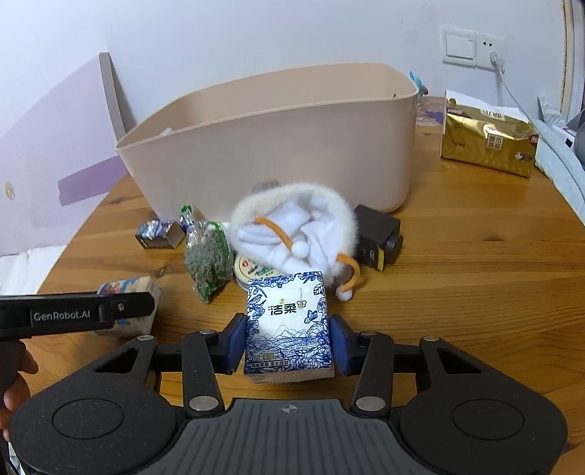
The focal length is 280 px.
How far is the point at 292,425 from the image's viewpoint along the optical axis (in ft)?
0.158

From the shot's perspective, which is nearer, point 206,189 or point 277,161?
point 277,161

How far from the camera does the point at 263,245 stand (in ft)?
0.677

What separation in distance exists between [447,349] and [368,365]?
1.16 inches

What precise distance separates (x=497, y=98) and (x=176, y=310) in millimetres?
783

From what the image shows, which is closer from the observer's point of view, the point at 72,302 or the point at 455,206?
the point at 72,302

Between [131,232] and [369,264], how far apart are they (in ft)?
0.992

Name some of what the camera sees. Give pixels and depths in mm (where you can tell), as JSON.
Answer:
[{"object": "blue-and-white tissue pack", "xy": [289, 326], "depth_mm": 134}, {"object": "gold tissue package", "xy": [488, 139], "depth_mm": 271}, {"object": "wall socket", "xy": [488, 50]}, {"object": "white fluffy pouch", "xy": [295, 227], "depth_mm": 207}, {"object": "dark brown box", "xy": [378, 236], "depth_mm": 204}]

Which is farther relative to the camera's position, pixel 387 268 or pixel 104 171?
pixel 104 171

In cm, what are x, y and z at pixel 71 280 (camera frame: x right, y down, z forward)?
(-29.5, 5.3, 29.0)

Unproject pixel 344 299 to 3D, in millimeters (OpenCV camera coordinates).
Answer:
(38, 45, 201)

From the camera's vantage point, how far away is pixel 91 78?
0.506 metres

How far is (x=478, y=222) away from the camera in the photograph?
236 mm

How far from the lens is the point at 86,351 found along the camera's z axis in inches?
8.04

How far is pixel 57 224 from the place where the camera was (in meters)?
0.787

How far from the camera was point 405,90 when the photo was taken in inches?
9.36

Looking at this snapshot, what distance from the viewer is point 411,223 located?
0.824ft

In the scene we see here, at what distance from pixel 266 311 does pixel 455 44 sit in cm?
67.3
